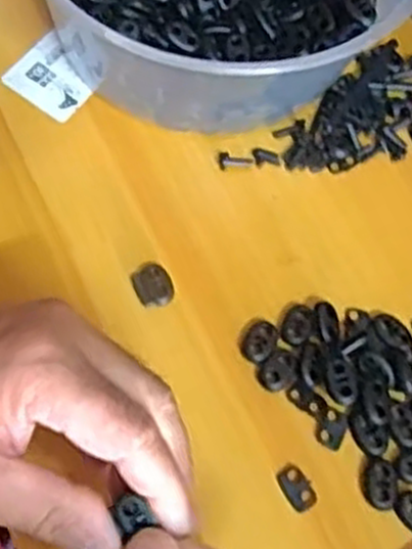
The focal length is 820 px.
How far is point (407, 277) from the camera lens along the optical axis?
449 millimetres

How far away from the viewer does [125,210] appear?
0.44 meters

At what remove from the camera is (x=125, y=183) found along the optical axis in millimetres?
446

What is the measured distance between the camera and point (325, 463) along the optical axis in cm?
40.8

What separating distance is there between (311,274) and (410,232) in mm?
62

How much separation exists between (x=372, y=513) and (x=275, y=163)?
0.18 metres

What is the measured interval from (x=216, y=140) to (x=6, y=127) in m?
0.12

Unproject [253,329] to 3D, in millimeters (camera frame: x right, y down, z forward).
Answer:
(23, 26, 424)

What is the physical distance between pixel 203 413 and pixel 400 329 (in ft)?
0.36

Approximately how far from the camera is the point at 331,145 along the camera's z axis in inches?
18.46

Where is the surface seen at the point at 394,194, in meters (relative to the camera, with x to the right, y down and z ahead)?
(0.104, -0.046, 0.467)

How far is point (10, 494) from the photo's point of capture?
30.7 cm

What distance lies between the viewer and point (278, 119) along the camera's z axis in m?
0.47

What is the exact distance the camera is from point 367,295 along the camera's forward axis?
44.3cm

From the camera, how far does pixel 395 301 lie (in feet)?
1.46

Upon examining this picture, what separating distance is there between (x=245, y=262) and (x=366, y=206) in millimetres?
77

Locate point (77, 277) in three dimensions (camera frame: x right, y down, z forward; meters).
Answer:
(-0.067, 0.001, 0.427)
